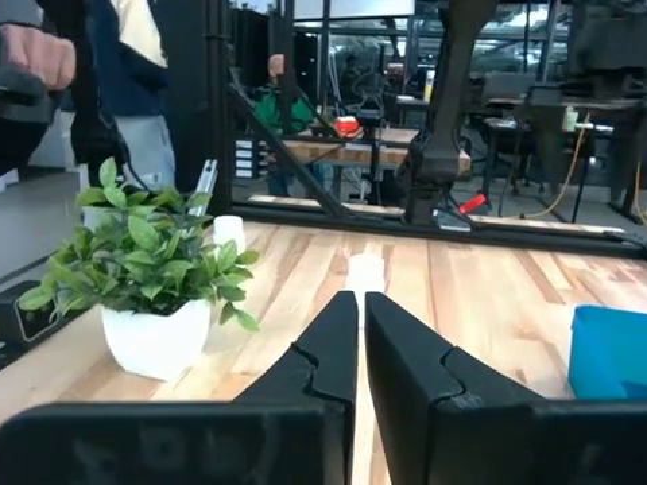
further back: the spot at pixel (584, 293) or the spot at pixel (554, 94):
the spot at pixel (584, 293)
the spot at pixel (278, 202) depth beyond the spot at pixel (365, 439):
21.1 inches
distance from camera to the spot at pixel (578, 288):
23.0 inches
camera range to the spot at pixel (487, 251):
27.7 inches
